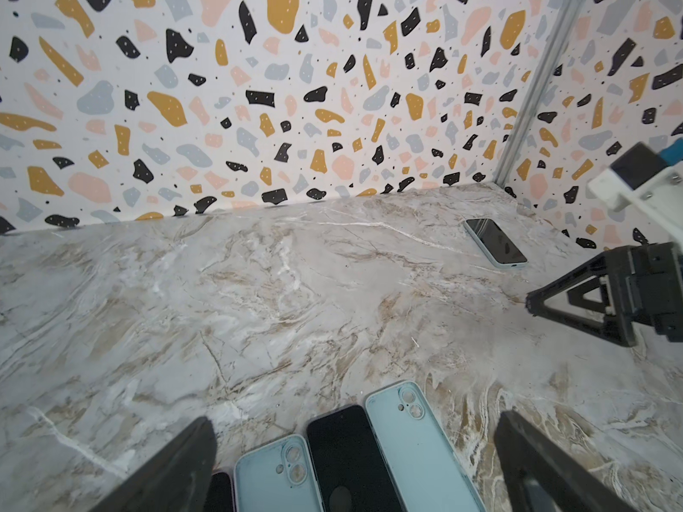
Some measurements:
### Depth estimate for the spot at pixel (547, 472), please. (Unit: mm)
65 mm

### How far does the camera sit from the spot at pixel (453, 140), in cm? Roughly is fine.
76 cm

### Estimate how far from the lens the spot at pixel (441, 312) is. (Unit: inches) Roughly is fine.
18 in

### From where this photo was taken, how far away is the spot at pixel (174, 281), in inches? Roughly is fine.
19 in

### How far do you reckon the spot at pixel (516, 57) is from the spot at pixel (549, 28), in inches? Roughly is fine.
3 in

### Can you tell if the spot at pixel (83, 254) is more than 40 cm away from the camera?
Yep

